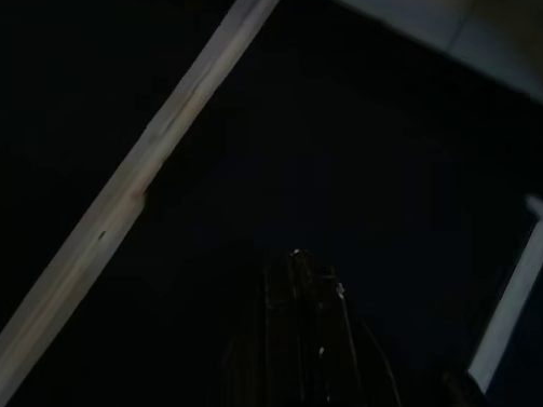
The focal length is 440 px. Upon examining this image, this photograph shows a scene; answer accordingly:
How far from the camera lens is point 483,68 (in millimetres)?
832

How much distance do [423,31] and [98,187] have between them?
0.651 m

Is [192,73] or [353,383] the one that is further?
[192,73]

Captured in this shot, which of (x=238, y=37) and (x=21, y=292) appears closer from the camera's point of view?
(x=21, y=292)

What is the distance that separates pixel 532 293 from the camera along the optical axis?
663mm

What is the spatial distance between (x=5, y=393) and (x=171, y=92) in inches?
20.38

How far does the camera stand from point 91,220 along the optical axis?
26.48 inches

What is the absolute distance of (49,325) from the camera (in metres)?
0.626

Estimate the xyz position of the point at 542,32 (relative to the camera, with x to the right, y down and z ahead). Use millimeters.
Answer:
(524, -330, 873)

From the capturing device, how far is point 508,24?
34.34 inches

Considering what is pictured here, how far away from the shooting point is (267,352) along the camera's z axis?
0.077 m

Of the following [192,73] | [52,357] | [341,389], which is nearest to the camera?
[341,389]

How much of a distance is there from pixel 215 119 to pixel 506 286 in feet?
1.714

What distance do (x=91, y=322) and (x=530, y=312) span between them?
0.643 m

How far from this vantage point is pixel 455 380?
1.985 ft

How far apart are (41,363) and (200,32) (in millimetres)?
596

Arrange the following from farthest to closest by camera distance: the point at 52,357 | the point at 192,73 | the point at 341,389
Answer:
the point at 192,73
the point at 52,357
the point at 341,389

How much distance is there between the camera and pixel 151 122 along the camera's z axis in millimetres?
725

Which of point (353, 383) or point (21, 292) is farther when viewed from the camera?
point (21, 292)

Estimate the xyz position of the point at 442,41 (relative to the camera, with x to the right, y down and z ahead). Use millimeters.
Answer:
(320, -304, 841)

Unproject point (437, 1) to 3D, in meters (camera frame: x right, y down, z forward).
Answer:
(0.322, -0.392, 0.870)

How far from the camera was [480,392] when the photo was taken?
0.595 meters

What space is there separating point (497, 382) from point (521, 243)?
21.1cm
